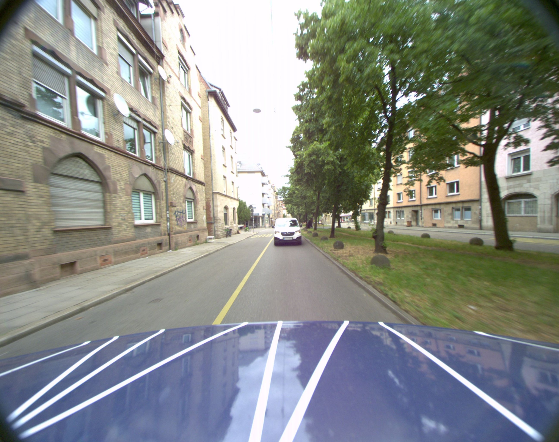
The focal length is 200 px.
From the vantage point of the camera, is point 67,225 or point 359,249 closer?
point 67,225

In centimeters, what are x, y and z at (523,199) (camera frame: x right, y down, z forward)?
(1932, -184, 1560)

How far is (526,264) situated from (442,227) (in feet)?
67.8

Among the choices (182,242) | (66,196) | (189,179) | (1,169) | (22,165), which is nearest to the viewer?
(1,169)

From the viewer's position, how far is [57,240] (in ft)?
19.3

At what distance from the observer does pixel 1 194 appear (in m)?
4.53

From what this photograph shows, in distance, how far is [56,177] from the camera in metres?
6.03

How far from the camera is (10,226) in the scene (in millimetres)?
4673

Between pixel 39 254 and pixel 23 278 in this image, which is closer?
pixel 23 278

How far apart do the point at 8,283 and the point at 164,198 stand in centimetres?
725

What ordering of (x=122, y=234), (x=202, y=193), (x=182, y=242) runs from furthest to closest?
(x=202, y=193) → (x=182, y=242) → (x=122, y=234)

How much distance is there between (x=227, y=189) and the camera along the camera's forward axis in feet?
76.0

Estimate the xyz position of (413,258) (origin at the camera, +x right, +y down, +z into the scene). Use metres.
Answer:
(4.83, 1.27, 7.13)

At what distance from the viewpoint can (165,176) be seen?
11.3m

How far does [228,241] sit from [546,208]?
2389 cm

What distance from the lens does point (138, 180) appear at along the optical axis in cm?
943

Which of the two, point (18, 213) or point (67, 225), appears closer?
point (18, 213)

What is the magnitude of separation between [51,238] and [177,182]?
714 cm

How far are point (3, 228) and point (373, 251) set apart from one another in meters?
11.6

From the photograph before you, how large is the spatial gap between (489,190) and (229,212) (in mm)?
21443

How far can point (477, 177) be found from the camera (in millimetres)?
18600

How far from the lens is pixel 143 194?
32.7ft

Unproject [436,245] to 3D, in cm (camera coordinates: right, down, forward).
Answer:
(809, 115, 1021)
